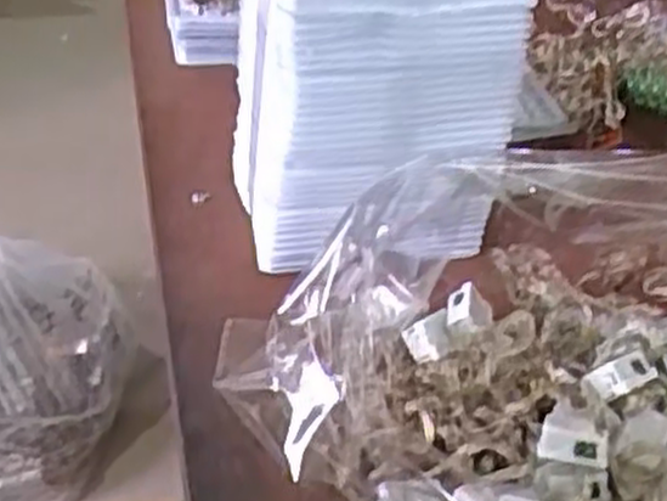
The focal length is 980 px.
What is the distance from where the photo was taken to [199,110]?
672 mm

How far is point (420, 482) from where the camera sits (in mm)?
411

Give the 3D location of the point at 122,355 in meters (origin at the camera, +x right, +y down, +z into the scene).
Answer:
(-0.292, 0.145, 1.357)

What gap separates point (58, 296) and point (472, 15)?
918 mm

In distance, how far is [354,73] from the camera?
469 mm

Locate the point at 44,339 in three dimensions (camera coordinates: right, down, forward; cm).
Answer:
(-36.8, 11.3, 125.2)

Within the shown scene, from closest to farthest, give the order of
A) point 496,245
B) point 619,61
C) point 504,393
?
point 504,393 → point 496,245 → point 619,61

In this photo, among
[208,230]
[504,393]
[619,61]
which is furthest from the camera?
[619,61]

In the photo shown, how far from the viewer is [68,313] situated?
1.278 m

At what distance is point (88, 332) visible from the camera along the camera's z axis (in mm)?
1304

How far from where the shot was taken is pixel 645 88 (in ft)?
2.295

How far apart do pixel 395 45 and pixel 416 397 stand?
166 millimetres

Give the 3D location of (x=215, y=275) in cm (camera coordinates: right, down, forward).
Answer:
(-6.5, 1.4, 53.6)

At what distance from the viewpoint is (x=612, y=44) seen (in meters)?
0.743

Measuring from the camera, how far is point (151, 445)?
1.370 meters

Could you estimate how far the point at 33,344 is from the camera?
1244 millimetres

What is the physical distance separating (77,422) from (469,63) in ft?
3.033

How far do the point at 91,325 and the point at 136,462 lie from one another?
8.11 inches

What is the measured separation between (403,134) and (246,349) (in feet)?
0.445

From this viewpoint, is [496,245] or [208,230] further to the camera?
[208,230]

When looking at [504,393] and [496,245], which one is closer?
[504,393]

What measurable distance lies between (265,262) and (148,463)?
0.908 metres

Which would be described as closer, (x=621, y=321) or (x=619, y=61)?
(x=621, y=321)
